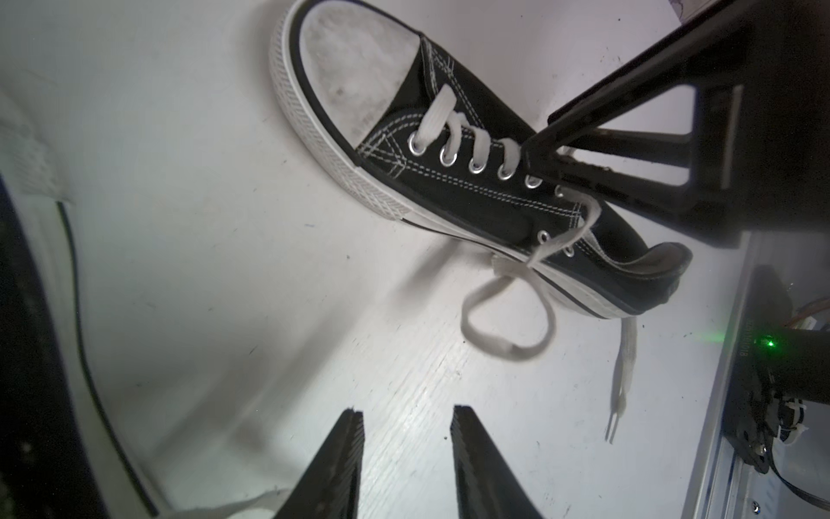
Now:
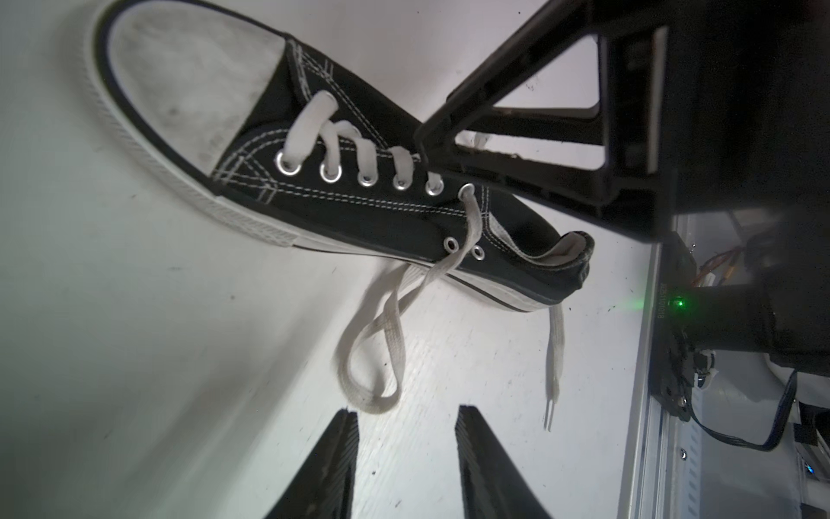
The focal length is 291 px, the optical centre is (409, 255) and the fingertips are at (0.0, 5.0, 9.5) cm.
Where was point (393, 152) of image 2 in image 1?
[504, 142]
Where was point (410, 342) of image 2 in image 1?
[488, 327]
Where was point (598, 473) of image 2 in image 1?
[656, 501]
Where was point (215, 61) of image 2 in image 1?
[372, 52]
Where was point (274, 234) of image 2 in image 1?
[391, 206]
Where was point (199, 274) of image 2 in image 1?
[325, 234]
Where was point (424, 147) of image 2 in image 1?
[529, 154]
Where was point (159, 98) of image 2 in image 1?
[331, 80]
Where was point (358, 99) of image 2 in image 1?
[472, 94]
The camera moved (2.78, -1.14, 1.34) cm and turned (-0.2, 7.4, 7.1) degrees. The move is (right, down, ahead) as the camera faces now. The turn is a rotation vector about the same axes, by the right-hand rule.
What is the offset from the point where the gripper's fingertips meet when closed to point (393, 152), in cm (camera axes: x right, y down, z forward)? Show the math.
Same point in image 1: (504, 142)
Lens distortion: small
Without the rotation = (504, 142) rotated by (0.2, -7.4, -7.1) degrees = (450, 136)
Parallax in x = 450 − 393 = 57 px
Pixels from centre = 450 − 409 = 41 px
Depth = (focal length × move right − pixels from centre × move ahead) / parallax = (291 × 2.78 − 41 × 1.34) / 57 = (808.98 − 54.94) / 57 = 754.04 / 57 = 13.2 cm
Right of the camera ≈ -0.8 cm
Down from the camera ≈ -4.4 cm
From the fingertips = (right, down, depth) − fingertips = (-0.8, -4.4, 13.2) − (0.0, 5.0, 9.5) = (-0.8, -9.4, 3.7) cm
Between the fingers? no
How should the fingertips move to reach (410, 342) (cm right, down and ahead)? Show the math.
Same point in image 1: (488, 327)
Lens distortion: small
Without the rotation = (488, 327) rotated by (0.2, -7.4, -7.1) degrees = (457, 316)
Parallax in x = 457 − 410 = 47 px
Pixels from centre = 457 − 409 = 48 px
Depth = (focal length × move right − pixels from centre × move ahead) / parallax = (291 × 2.78 − 48 × 1.34) / 47 = (808.98 − 64.32) / 47 = 744.66 / 47 = 15.8 cm
Right of the camera ≈ 0.1 cm
Down from the camera ≈ 4.4 cm
From the fingertips = (right, down, depth) − fingertips = (0.1, 4.4, 15.8) − (0.0, 5.0, 9.5) = (0.1, -0.6, 6.3) cm
Between the fingers? no
